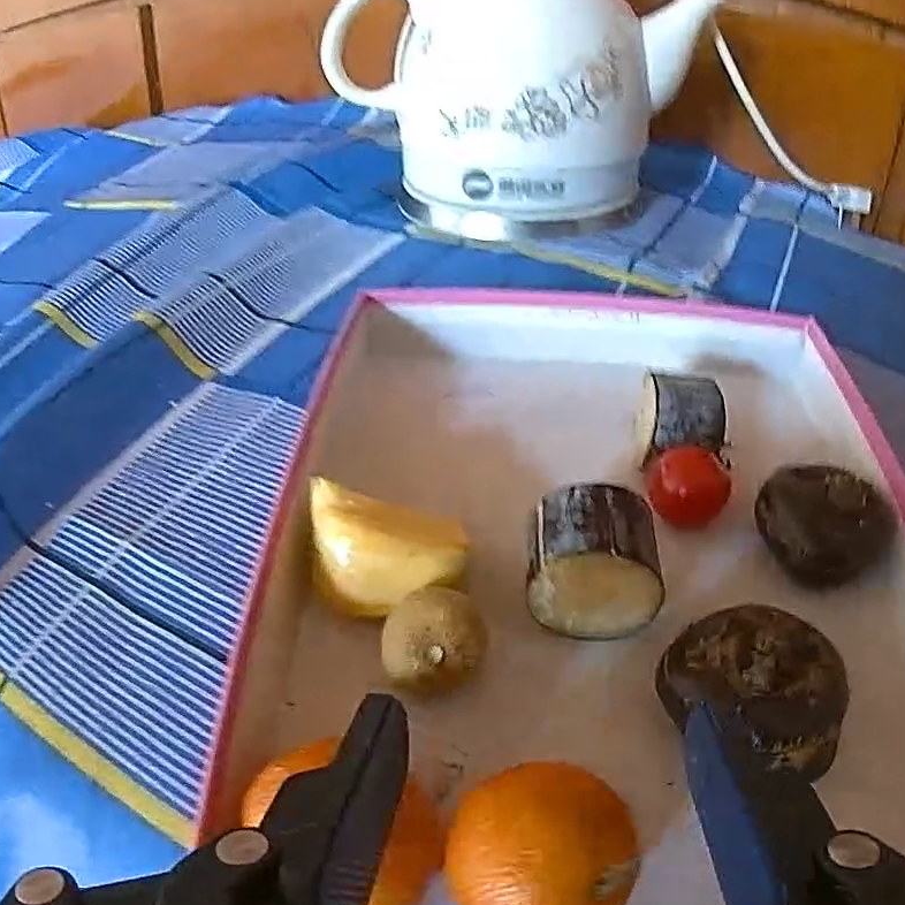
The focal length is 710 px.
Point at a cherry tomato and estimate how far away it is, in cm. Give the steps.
Location: (686, 484)
Opposite edges: (647, 486), (730, 486)
Size in pixels = 730 - 647 = 83 px
Actual size ≈ 2.6 cm
Distance = focal length * actual size / size in pixels = 710 * 2.6 / 83 = 22.2 cm
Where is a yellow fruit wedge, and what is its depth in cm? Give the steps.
Location: (373, 550)
Opposite edges: (313, 539), (451, 583)
Size in pixels = sqrt((451 - 313)^2 + (583 - 539)^2) = 145 px
Actual size ≈ 3.9 cm
Distance = focal length * actual size / size in pixels = 710 * 3.9 / 145 = 19.1 cm
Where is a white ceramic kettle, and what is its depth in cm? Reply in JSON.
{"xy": [526, 89], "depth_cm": 31.6}
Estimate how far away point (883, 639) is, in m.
0.200
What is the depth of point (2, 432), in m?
0.206
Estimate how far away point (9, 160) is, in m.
0.513
